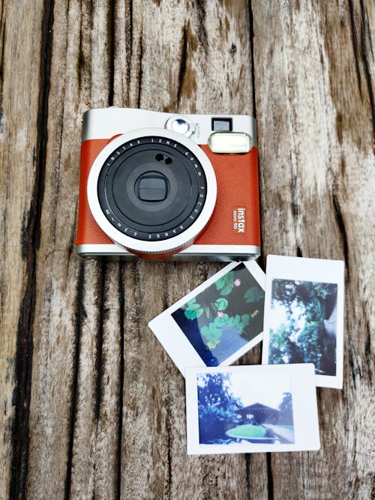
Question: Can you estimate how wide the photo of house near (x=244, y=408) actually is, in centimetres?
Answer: The photo of house near (x=244, y=408) is approximately 6.1 cm in width.

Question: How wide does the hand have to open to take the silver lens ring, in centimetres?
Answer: Edge to edge, the silver lens ring spans 7.5 cm.

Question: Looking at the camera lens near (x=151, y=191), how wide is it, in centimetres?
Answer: The span of the camera lens near (x=151, y=191) from edge to edge is 7.6 cm.

